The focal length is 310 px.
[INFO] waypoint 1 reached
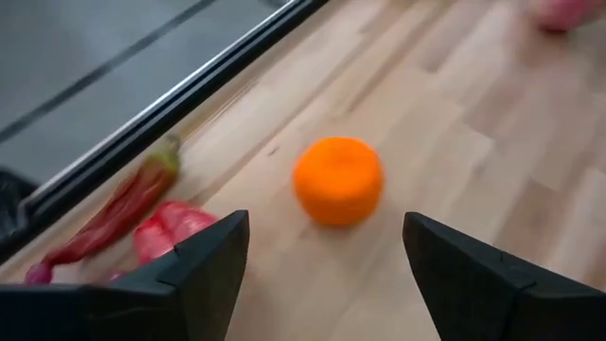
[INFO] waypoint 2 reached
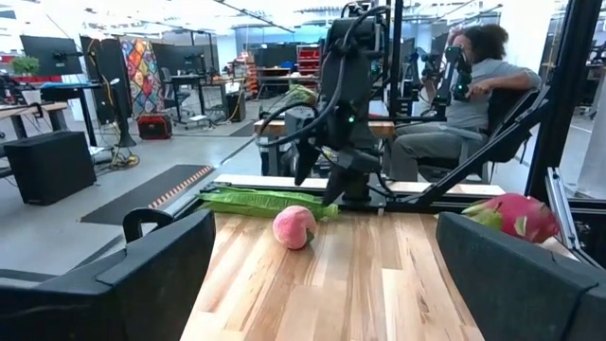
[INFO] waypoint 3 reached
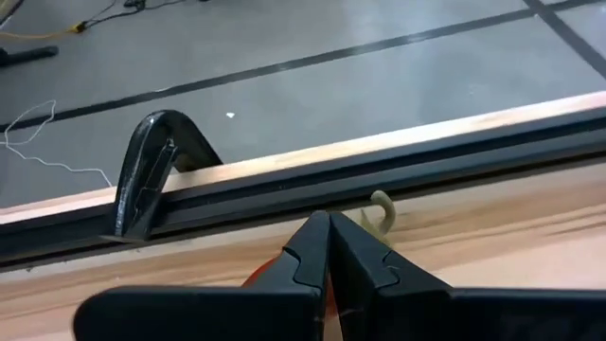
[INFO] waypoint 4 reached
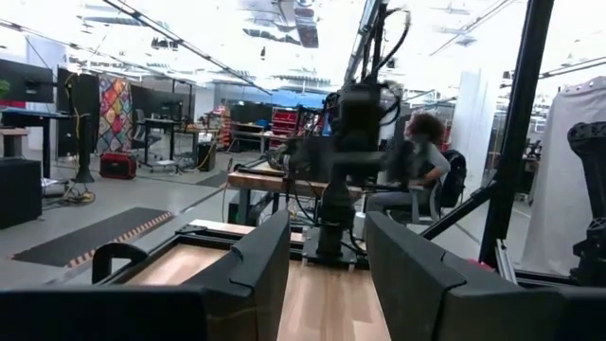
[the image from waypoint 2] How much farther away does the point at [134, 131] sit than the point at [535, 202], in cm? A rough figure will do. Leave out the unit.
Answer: 462
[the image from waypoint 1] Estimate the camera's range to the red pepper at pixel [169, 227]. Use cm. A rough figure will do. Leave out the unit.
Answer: 24
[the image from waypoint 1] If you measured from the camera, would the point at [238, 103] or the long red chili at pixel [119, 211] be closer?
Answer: long red chili at pixel [119, 211]
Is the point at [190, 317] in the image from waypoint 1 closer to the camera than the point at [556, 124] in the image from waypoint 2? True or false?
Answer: True.
